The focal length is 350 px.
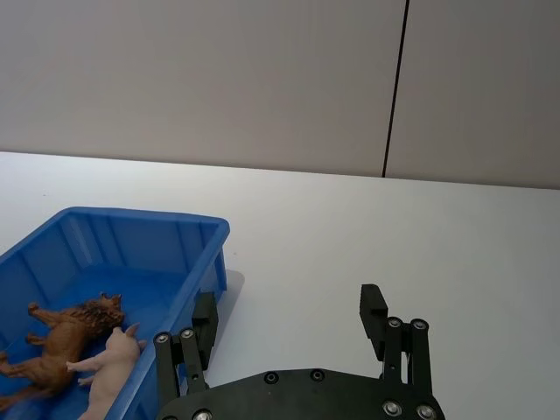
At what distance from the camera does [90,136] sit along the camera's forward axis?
61.0 centimetres

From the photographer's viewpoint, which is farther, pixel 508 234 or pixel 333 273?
pixel 508 234

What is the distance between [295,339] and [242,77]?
37.7 cm

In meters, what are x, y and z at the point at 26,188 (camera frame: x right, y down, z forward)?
(-0.389, -0.034, 0.526)

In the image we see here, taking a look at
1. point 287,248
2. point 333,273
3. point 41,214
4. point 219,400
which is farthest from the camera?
point 41,214

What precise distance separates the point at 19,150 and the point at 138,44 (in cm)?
35.8

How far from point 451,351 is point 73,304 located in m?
0.340

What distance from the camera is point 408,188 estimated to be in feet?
1.631

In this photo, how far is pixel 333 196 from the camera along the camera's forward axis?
486mm

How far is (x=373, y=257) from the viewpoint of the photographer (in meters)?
0.378

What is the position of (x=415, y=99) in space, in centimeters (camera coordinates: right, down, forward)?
(18.7, -15.2, 47.0)

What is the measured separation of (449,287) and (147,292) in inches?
11.67

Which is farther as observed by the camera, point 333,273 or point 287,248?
point 287,248

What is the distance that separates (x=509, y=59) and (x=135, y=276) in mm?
509

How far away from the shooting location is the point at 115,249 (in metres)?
0.357

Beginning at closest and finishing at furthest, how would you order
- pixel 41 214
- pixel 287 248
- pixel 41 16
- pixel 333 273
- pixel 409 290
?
pixel 409 290
pixel 333 273
pixel 287 248
pixel 41 214
pixel 41 16

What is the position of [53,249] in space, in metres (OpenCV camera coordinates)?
(-0.215, 0.038, 0.326)

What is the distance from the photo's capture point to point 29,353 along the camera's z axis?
27.9 centimetres

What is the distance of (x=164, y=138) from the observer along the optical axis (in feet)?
1.916

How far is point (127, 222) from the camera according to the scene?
0.337 m

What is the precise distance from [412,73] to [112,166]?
0.492 meters

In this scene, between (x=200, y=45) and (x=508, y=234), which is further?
(x=200, y=45)

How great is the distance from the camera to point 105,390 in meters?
0.223
